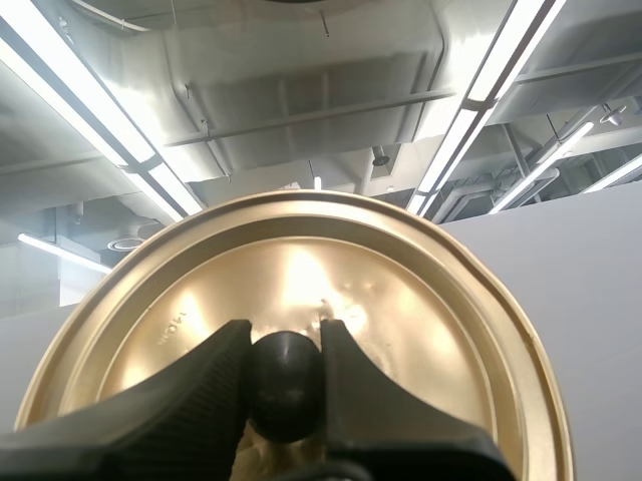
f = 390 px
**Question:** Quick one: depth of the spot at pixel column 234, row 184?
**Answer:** Roughly 329 cm.

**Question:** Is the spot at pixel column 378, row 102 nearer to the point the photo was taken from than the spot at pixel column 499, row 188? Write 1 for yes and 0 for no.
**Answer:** 1

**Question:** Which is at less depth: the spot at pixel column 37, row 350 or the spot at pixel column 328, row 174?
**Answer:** The closer one is the spot at pixel column 37, row 350.

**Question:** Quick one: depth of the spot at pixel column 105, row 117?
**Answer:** Somewhere near 174 cm.

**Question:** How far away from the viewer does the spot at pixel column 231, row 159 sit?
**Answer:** 256 cm from the camera.

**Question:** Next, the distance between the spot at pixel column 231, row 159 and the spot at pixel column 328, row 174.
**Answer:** Approximately 140 cm.

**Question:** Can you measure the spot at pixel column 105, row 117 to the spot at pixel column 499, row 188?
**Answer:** They're about 398 cm apart.

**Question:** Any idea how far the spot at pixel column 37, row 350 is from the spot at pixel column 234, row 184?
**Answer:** Estimated: 298 cm.

